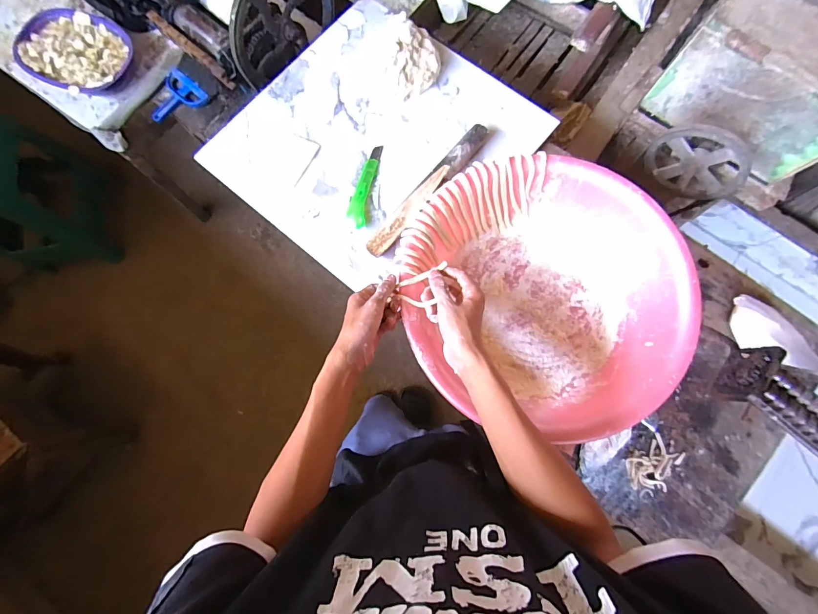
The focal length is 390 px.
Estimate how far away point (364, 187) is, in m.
0.695
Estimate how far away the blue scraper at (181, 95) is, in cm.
103.1
